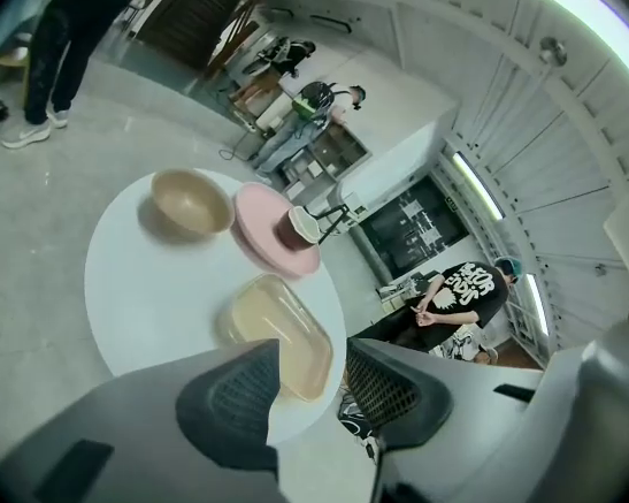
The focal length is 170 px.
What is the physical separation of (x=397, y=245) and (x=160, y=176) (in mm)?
5336

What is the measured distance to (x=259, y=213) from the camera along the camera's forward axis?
36.7cm

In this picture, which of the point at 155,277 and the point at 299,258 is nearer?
the point at 155,277

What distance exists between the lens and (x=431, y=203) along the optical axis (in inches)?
169.49

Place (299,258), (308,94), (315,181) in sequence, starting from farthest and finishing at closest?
(315,181), (308,94), (299,258)

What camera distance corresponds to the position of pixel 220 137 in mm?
1868

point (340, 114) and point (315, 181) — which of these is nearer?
point (340, 114)

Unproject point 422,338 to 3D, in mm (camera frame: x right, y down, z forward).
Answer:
(746, 600, 1012)

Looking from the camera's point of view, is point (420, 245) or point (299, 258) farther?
point (420, 245)

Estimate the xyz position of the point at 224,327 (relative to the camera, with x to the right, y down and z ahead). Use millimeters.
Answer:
(-112, 94, 193)

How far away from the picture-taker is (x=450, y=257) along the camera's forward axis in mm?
4019

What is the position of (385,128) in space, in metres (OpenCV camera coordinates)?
(1.044, -1.821, 2.174)

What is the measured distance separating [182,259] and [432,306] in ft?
4.489

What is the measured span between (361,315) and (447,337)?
1.618m

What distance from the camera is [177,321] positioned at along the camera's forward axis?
153mm

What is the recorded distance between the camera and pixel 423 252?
4473 mm

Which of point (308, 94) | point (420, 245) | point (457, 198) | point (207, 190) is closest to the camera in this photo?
point (207, 190)

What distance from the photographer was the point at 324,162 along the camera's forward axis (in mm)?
2546

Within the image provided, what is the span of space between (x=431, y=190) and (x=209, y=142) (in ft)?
17.154

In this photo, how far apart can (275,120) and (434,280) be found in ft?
9.804

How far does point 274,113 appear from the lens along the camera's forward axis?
98.53 inches

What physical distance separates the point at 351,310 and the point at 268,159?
2334mm

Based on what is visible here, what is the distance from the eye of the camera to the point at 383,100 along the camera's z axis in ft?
7.017
